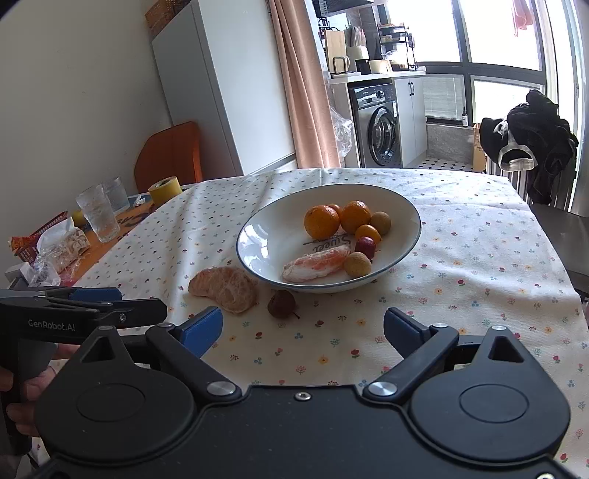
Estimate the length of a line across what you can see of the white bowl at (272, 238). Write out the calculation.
True size: about 19.5 cm
Opposite edges: (238, 257), (420, 220)
Size in the image = sqrt((420 - 238)^2 + (257 - 220)^2) = 186 px
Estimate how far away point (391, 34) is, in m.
2.043
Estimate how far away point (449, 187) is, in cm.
40.0
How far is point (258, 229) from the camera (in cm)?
34.2
